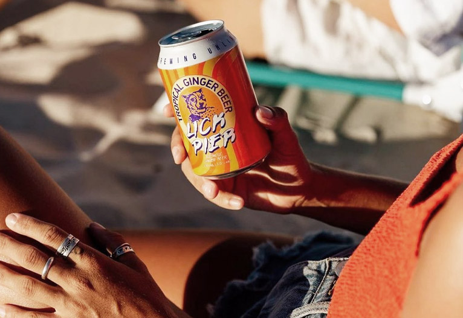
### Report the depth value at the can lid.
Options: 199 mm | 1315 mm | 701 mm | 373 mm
701 mm

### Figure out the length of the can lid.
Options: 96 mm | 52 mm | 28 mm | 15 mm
52 mm

